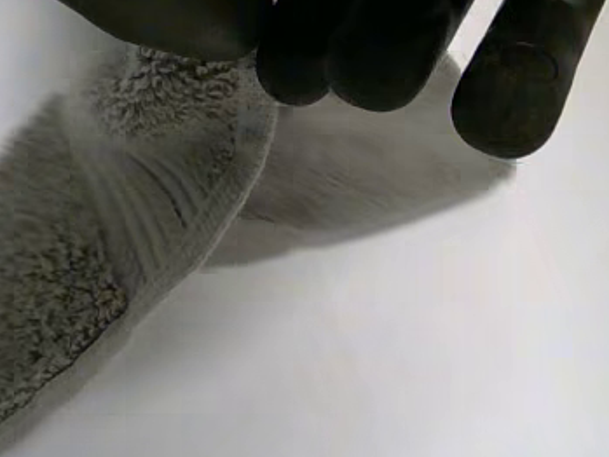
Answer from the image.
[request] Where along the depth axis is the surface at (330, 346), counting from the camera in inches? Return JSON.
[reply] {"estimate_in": 12.4}
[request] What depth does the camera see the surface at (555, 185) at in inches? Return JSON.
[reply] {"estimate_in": 18.8}
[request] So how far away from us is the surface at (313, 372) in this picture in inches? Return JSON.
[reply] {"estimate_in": 12.0}
